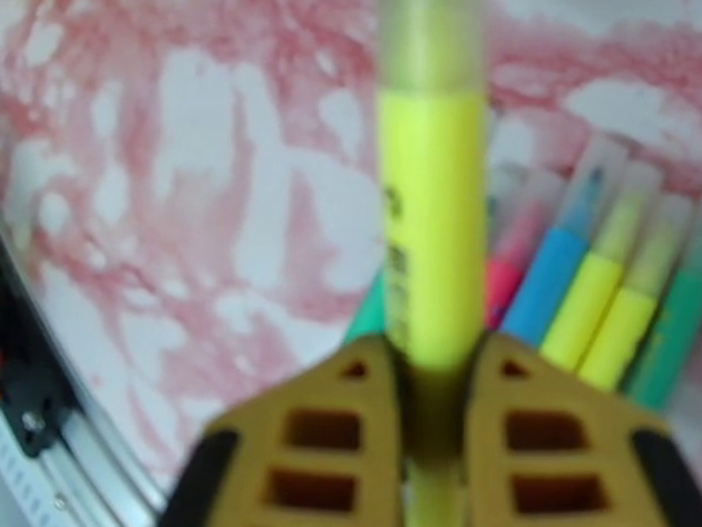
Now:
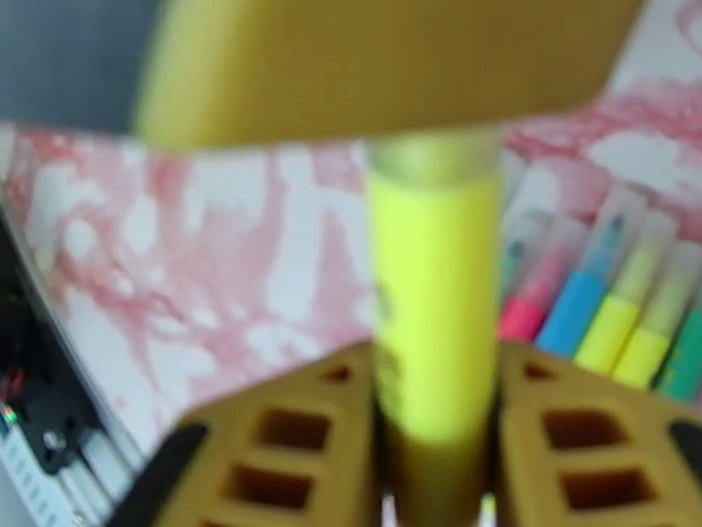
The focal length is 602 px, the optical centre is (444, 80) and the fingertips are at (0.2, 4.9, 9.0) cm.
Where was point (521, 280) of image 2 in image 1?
[495, 239]
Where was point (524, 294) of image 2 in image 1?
[498, 254]
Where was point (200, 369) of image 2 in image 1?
[171, 341]
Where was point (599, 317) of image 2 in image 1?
[579, 278]
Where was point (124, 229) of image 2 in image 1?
[96, 200]
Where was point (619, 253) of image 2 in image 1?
[600, 208]
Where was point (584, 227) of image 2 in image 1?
[561, 181]
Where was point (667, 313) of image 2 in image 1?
[652, 272]
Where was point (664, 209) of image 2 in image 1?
[646, 160]
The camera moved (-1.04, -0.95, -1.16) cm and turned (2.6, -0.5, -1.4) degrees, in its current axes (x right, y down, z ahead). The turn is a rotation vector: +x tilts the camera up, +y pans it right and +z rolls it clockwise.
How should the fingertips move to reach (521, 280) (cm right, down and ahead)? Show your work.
In image 1: (495, 239)
Lens distortion: too large to triangulate
Depth ≈ 21.1 cm
Right of the camera ≈ 2.8 cm
Down from the camera ≈ 7.4 cm
Offset = (right, down, depth) − fingertips = (2.8, 7.4, 21.1) − (0.2, 4.9, 9.0) = (2.6, 2.5, 12.1) cm
Between the fingers? no
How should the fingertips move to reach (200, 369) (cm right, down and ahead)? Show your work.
In image 1: (171, 341)
Lens distortion: too large to triangulate
Depth ≈ 23.8 cm
Right of the camera ≈ -11.4 cm
Down from the camera ≈ 13.5 cm
Offset = (right, down, depth) − fingertips = (-11.4, 13.5, 23.8) − (0.2, 4.9, 9.0) = (-11.6, 8.6, 14.8) cm
Between the fingers? no
